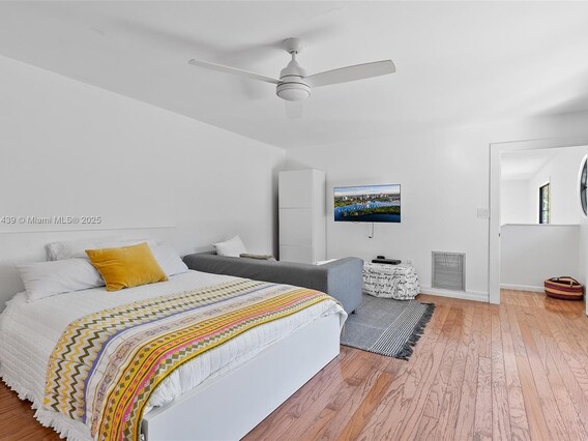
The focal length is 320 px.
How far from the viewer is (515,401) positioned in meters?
1.94

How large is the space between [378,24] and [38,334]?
2823 mm

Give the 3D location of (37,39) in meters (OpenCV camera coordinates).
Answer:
(-1.82, -1.28, 2.27)

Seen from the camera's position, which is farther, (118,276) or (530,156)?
(530,156)

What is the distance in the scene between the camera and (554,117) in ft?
12.4

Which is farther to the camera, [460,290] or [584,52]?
[460,290]

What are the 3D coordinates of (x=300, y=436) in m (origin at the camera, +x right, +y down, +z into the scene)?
(0.04, 1.14, 1.67)

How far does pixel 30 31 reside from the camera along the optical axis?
2.17 metres

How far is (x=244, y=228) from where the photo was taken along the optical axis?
16.1ft

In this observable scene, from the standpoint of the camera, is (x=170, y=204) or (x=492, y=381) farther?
(x=170, y=204)

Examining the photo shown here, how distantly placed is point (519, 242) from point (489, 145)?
1.79 meters

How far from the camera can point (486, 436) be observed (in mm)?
1640

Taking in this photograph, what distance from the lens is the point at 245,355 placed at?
172 centimetres

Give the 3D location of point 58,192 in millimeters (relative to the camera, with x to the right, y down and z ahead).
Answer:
(-2096, -253, 2849)

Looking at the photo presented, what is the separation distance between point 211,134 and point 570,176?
6.09 meters

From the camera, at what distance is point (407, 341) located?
9.42 feet

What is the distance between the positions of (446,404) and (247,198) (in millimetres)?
3780

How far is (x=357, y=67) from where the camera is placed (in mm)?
2025

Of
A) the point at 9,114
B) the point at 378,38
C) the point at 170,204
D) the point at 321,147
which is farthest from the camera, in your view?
the point at 321,147

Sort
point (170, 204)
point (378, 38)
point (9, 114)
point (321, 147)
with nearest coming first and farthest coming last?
point (378, 38) < point (9, 114) < point (170, 204) < point (321, 147)

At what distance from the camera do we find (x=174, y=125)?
12.6ft

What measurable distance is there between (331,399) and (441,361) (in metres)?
1.04

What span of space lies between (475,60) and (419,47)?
0.56 m
